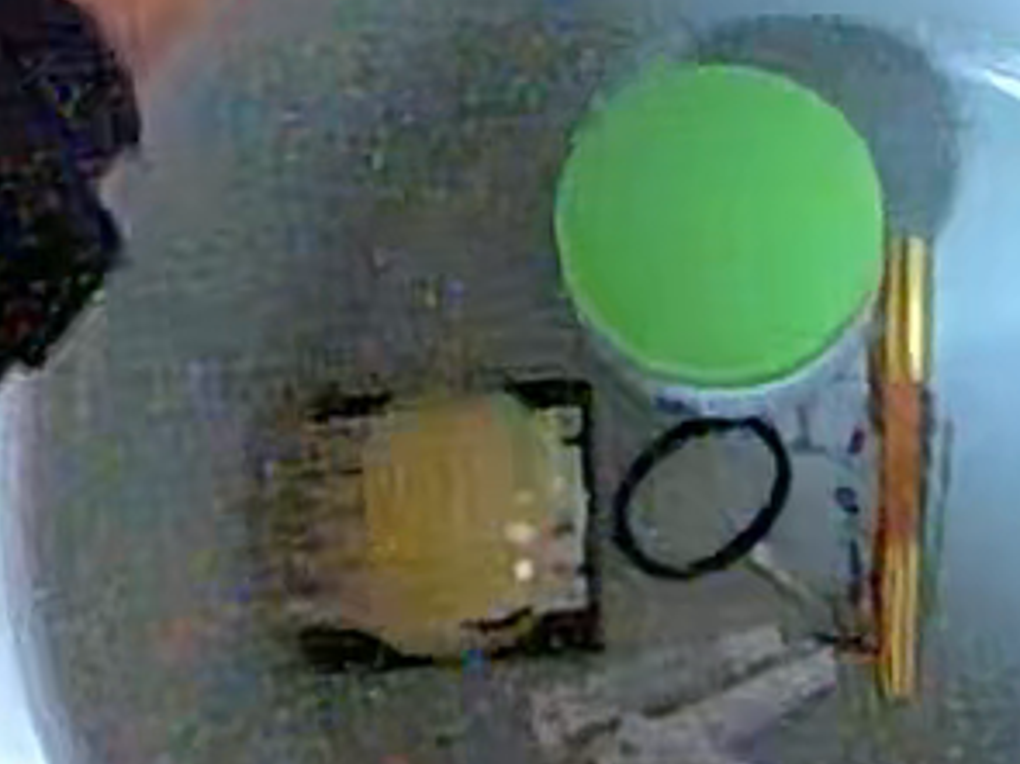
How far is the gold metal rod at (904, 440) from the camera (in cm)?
69.5
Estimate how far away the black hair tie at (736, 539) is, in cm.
70.1
